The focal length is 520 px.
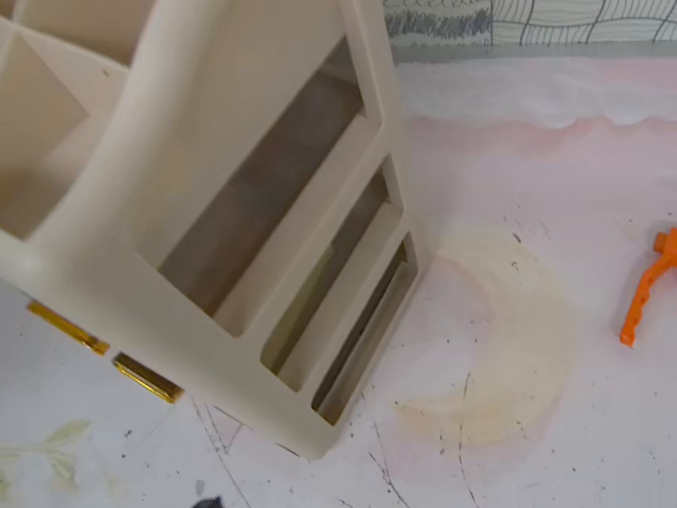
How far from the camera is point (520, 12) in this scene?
1.565 ft

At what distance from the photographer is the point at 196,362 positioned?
0.19 meters

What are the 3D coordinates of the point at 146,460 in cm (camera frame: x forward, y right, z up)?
(39.0, -12.0, -12.6)

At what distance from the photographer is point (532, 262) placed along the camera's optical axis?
1.248ft

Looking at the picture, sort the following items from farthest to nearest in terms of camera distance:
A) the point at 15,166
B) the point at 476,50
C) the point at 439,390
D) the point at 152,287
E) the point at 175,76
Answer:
the point at 476,50
the point at 439,390
the point at 15,166
the point at 152,287
the point at 175,76

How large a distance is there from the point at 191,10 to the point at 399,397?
277mm

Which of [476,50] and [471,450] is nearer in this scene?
[471,450]

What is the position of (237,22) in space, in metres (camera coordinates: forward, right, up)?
(0.165, -0.029, 0.065)

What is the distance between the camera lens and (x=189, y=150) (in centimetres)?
16.9

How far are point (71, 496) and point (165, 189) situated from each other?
0.990 ft

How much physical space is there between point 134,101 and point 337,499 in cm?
27.5

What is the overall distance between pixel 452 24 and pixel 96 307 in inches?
18.01

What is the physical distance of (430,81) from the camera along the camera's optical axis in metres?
0.49

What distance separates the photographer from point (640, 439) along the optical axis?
0.30 m

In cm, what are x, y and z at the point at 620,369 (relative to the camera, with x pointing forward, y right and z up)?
(32.7, 19.2, -7.4)

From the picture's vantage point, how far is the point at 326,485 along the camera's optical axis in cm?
35.0

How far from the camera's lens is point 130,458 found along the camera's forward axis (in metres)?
0.39

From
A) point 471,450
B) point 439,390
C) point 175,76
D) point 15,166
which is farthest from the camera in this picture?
point 439,390

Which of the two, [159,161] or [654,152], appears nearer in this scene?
[159,161]

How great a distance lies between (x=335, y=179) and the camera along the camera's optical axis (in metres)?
0.25

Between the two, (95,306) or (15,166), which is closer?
(95,306)

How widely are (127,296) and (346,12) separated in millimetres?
126
